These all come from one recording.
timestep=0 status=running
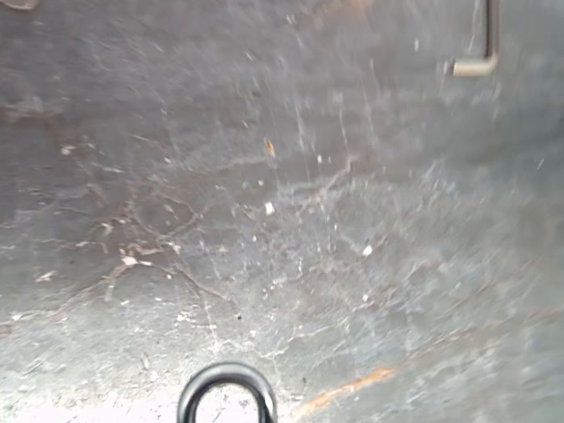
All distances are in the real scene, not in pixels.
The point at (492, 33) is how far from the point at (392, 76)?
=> 60 mm
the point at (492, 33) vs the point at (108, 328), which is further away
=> the point at (492, 33)
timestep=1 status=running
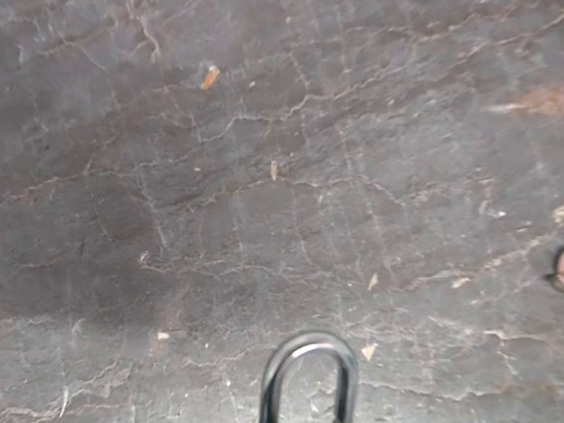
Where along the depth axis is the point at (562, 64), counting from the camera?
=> 185 mm
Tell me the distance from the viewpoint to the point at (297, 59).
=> 166 mm
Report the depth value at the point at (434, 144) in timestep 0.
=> 228 mm
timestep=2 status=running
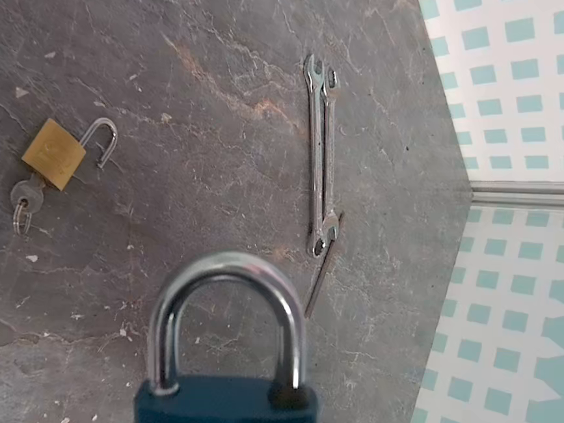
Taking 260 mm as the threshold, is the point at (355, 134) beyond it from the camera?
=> yes
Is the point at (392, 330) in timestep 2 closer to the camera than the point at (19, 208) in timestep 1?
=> no
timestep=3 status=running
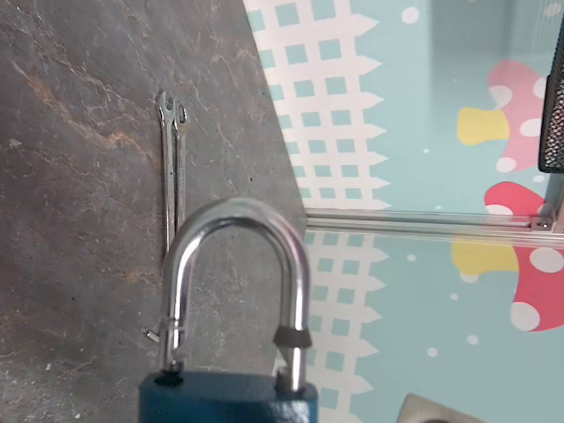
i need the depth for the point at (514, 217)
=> 836 mm
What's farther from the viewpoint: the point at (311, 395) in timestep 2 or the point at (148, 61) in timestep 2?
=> the point at (148, 61) in timestep 2
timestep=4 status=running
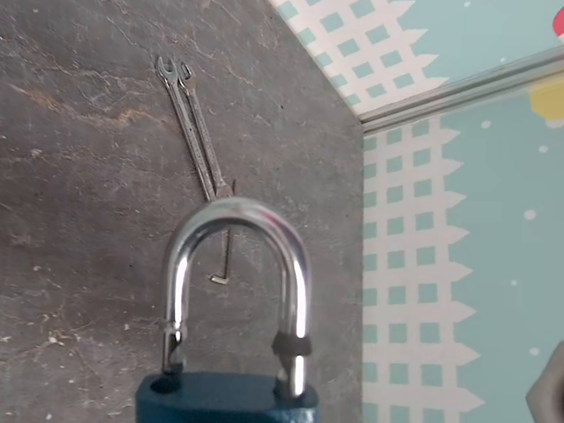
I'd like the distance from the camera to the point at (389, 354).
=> 744 mm
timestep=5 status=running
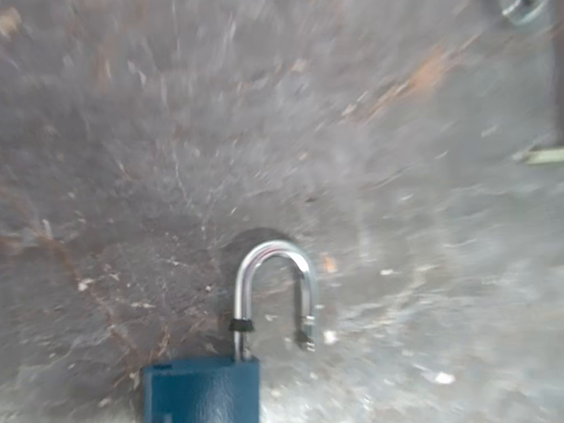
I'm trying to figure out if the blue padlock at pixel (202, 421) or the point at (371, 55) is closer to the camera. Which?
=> the blue padlock at pixel (202, 421)
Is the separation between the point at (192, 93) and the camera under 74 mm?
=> no
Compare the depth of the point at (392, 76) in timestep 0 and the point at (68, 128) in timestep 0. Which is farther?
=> the point at (392, 76) in timestep 0
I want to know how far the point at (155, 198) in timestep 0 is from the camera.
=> 177 mm
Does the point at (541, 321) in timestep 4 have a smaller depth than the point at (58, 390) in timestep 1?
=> no
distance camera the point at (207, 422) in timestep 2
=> 82 mm
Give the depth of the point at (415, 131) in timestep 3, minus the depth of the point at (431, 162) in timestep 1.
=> 563 mm
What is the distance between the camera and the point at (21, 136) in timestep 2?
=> 197 mm
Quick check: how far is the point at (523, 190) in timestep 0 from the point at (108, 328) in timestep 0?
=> 217 mm
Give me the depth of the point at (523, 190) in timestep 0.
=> 249 mm
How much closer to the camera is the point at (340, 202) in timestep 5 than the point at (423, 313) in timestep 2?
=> 498 mm
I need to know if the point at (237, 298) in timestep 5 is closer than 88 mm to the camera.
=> no
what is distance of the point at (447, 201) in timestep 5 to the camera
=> 186 mm
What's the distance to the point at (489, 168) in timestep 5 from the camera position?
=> 195 mm
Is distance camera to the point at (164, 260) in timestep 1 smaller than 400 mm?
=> yes
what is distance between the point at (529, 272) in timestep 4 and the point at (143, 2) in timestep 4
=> 624 mm
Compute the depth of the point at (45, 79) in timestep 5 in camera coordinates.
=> 128 mm
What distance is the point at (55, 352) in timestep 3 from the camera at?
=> 289 mm
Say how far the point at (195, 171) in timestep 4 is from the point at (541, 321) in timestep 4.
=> 525 mm
